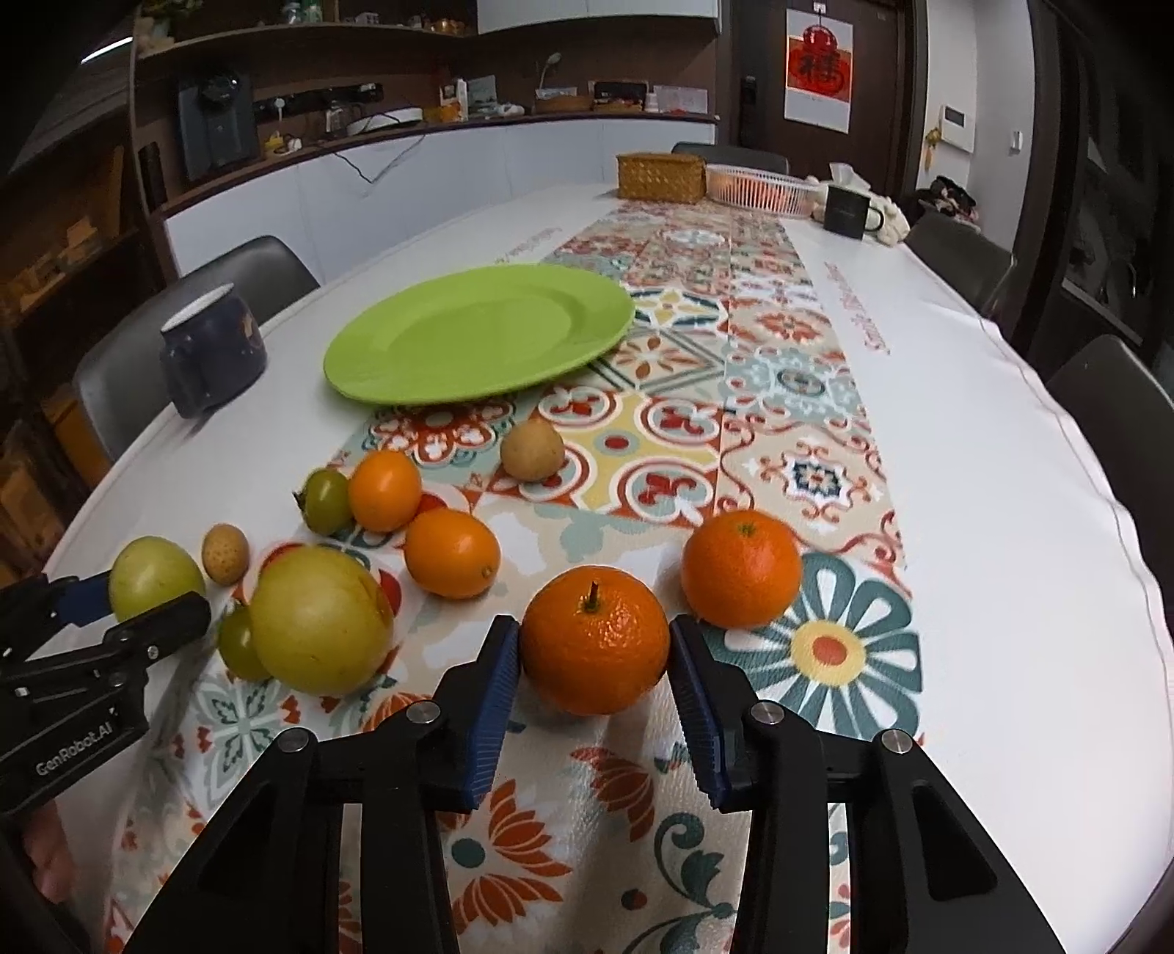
(1) Moving rightward in the image from the large yellow-green fruit located at <320, 614>, is the gripper heading toward or away from the small tan fruit located at <532, 448>?
Solution: Toward.
(2) If the large yellow-green fruit located at <320, 614> drifted to the left in the image, would it gain clearance from the orange located at <593, 627>?
Solution: Yes.
(3) If the gripper traveled in a straight line from the camera to each object, which trip would be shorter, the small tan fruit located at <532, 448> or the large yellow-green fruit located at <320, 614>?
Solution: The large yellow-green fruit.
